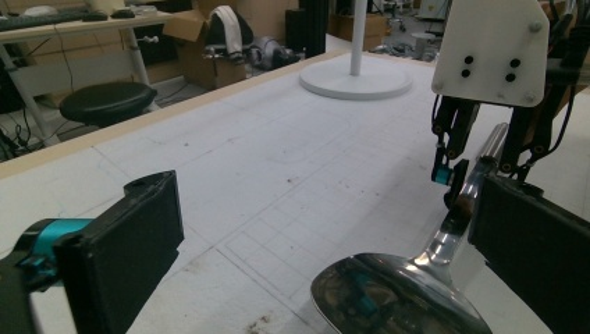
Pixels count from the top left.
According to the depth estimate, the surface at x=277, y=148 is 37.3 cm from the camera.
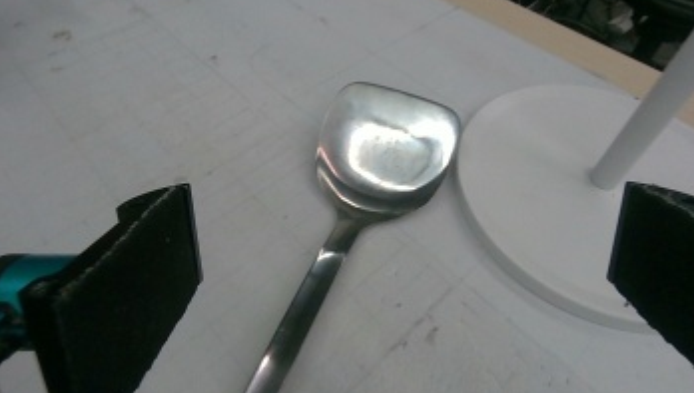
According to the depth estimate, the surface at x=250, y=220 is 29.1 cm from the camera.
